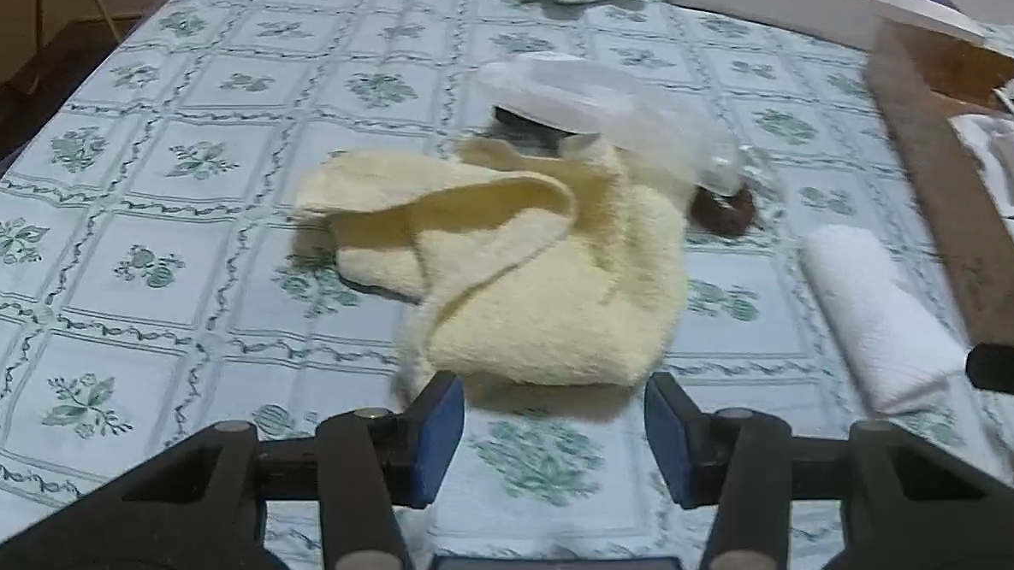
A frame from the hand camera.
The pale yellow cloth is approximately 16.4 cm in width.
The 3D distance between the pale yellow cloth @ (x=538, y=268) and the brown cardboard box @ (x=1009, y=307) comes to 26.8 cm.
